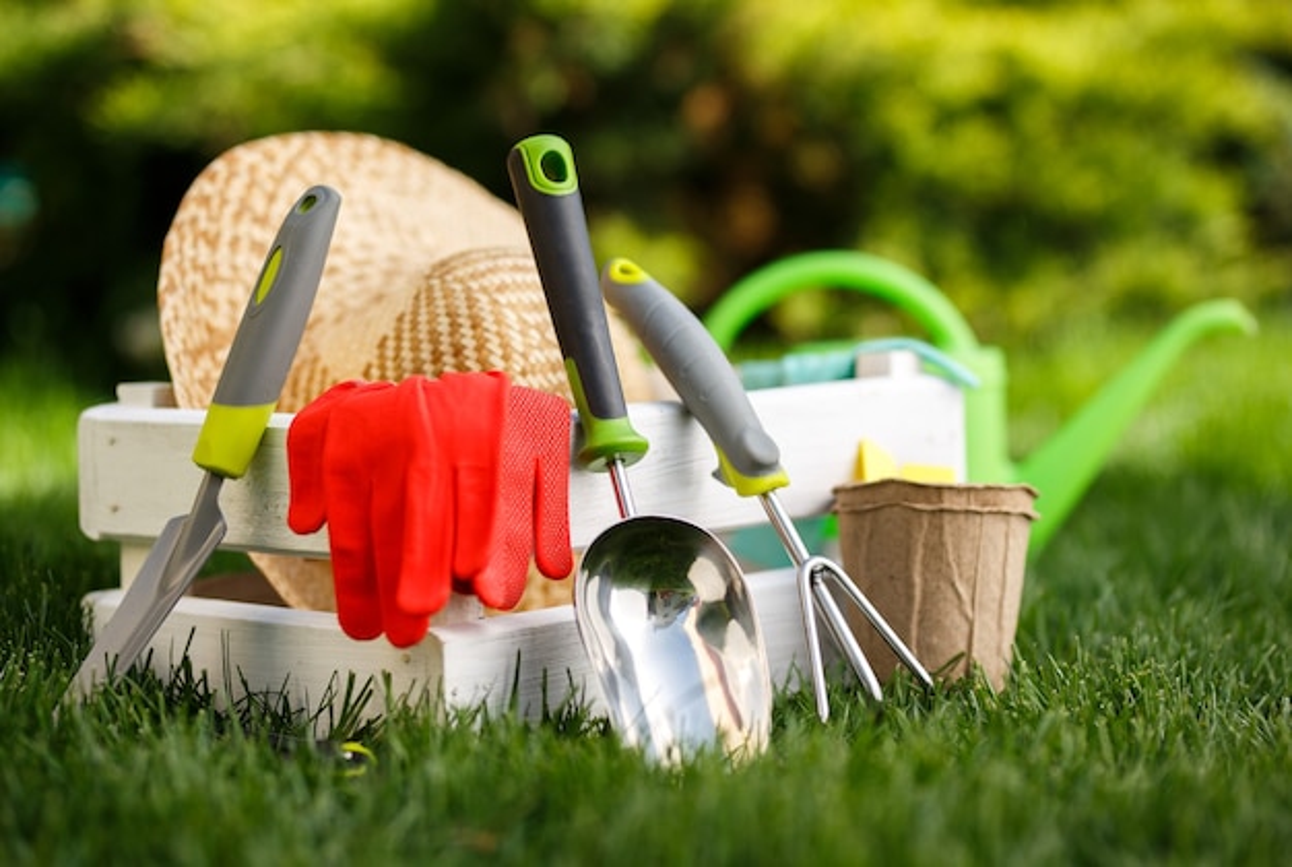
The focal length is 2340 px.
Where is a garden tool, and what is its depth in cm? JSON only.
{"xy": [638, 564], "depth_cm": 108.3}
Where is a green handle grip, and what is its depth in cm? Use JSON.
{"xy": [574, 294], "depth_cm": 109.5}
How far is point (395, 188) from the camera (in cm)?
135.2
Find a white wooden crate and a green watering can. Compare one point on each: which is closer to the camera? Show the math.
White wooden crate: pixel (463, 632), depth ≈ 105.7 cm
Green watering can: pixel (989, 366), depth ≈ 140.1 cm
Depths: 105.7 < 140.1
Answer: white wooden crate
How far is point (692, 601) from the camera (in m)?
1.082
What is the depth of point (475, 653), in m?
1.056
